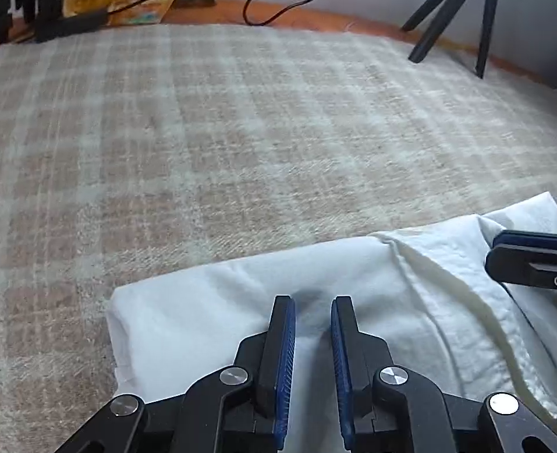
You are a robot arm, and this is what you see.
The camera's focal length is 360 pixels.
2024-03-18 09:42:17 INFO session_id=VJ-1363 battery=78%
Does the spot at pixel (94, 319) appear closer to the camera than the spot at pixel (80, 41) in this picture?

yep

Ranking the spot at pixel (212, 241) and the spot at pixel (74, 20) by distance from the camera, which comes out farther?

the spot at pixel (74, 20)

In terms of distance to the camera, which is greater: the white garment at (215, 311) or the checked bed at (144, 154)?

the checked bed

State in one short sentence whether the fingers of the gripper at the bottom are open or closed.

The gripper's fingers are open, with a gap between them.

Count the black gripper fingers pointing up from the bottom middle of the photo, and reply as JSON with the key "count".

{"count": 2}

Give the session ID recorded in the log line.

VJ-1363

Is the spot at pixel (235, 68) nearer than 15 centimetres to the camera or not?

nope

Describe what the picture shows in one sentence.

A black gripper is held over a piece of white fabric lying on a beige checked surface, with another black gripper part at the right edge.

